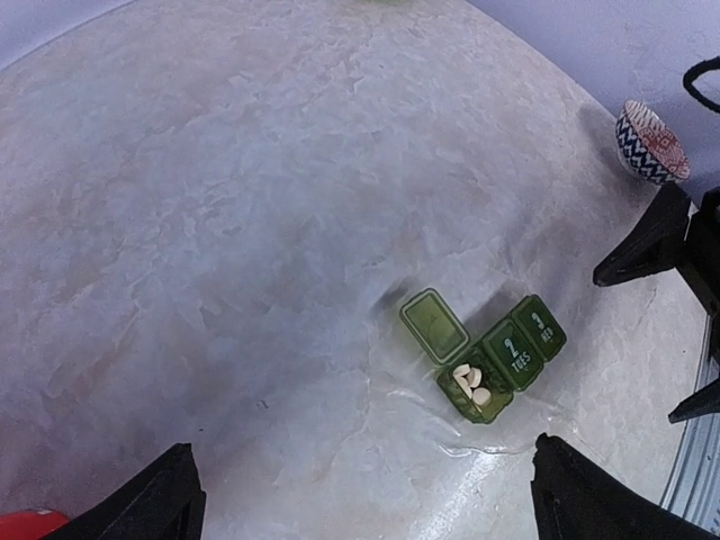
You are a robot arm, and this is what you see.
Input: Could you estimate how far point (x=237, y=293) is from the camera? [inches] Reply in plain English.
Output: Point (x=237, y=293) has a depth from the camera of 8.7 in.
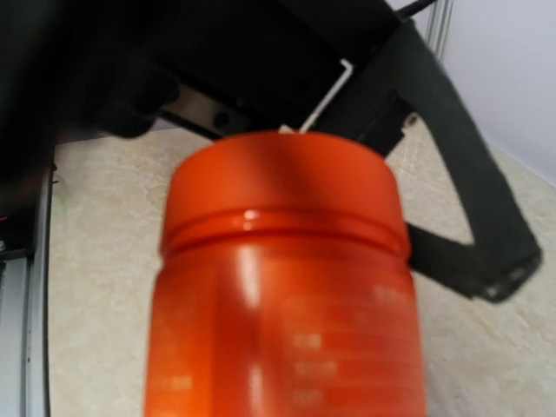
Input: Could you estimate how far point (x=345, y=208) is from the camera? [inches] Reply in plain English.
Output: Point (x=345, y=208) has a depth from the camera of 2.7 in.
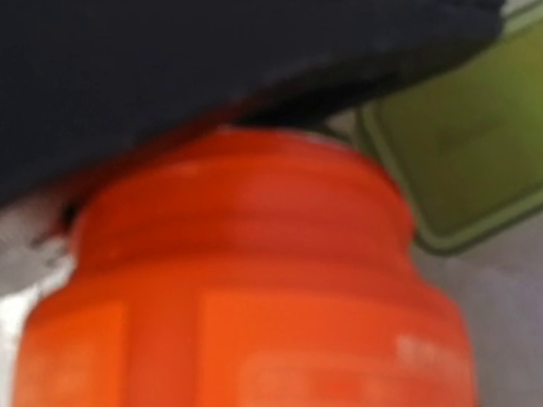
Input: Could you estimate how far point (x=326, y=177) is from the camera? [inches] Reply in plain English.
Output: Point (x=326, y=177) has a depth from the camera of 3.0 in.
